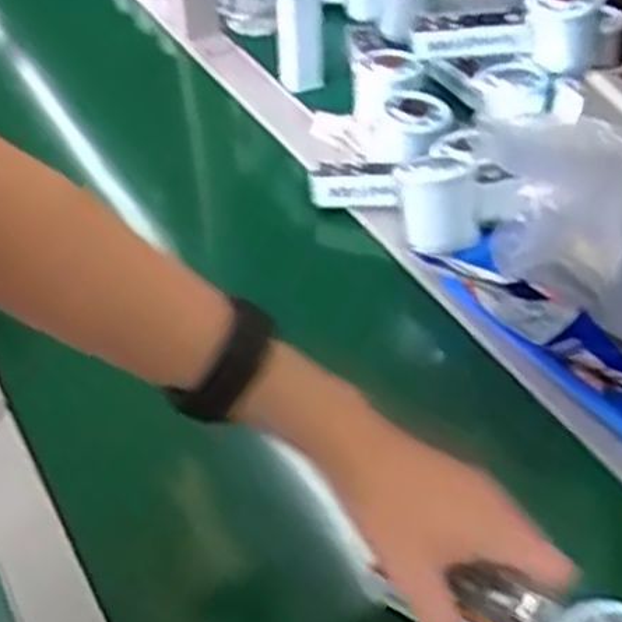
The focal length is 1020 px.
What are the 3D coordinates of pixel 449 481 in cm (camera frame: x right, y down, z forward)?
(6.7, 8.2, 49.0)

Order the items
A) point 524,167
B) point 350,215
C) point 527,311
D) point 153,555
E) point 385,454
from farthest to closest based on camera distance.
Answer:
point 153,555 > point 350,215 > point 524,167 > point 527,311 > point 385,454

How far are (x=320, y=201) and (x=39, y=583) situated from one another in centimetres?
37.1

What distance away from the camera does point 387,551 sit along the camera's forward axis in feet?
1.599

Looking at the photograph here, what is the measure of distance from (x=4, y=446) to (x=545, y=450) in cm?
34.7

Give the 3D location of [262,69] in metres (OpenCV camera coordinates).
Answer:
(-0.046, -0.227, 0.956)

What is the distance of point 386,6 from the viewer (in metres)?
0.979

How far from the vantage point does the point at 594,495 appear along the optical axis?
0.641 metres

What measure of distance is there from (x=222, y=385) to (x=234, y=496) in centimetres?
60.1

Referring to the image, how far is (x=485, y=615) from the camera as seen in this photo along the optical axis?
493mm

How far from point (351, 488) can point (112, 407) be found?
24.88 inches

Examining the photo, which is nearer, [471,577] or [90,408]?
[471,577]

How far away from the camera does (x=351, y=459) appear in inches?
18.97

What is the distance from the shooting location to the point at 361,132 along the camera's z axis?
0.842 meters

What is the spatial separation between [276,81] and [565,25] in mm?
268

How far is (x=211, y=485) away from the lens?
1.064m

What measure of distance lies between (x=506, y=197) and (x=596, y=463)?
0.604 feet

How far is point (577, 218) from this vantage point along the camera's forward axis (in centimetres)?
63.9

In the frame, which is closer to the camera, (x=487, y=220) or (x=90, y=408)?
(x=487, y=220)

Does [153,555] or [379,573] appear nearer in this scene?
[379,573]

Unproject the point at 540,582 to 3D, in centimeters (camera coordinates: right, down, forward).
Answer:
(11.2, 13.2, 49.8)

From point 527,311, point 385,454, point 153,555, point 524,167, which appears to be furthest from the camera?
point 153,555

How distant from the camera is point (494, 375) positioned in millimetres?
700
